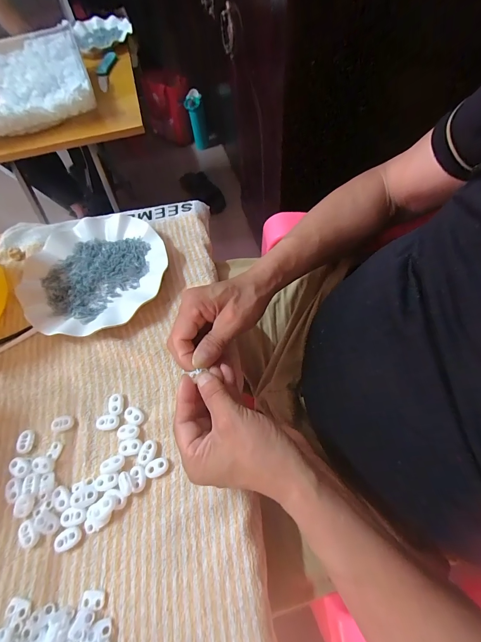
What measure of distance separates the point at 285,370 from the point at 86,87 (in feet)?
2.082

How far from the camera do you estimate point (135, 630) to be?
245 mm

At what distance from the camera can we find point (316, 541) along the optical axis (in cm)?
20.8

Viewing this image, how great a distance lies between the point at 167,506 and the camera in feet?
0.925

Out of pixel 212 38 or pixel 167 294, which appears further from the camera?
pixel 212 38

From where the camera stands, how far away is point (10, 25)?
0.847 m

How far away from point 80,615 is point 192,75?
57.25 inches

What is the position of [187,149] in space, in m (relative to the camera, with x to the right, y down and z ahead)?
(-0.221, -0.706, 1.232)

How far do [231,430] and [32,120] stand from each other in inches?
27.33

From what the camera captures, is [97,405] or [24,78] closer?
[97,405]

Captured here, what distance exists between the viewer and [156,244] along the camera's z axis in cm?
40.8

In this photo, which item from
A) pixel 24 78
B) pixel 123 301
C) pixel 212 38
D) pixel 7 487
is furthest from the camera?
pixel 212 38

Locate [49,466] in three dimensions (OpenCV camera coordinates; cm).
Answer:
(-18.6, 14.1, 30.0)

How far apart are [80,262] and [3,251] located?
0.123 meters

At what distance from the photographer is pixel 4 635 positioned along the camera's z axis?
0.801ft

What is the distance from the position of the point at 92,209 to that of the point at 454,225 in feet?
3.718

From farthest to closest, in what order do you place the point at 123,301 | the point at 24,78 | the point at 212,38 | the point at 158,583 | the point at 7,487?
the point at 212,38
the point at 24,78
the point at 123,301
the point at 7,487
the point at 158,583

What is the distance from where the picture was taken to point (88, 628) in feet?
0.797

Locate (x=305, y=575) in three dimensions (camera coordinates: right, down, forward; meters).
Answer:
(0.062, 0.242, 0.290)

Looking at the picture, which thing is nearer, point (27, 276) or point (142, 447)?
point (142, 447)

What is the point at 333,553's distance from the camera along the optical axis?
20.4 centimetres

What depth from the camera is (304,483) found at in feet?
0.709

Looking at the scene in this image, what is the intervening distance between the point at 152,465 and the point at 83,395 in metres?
0.111
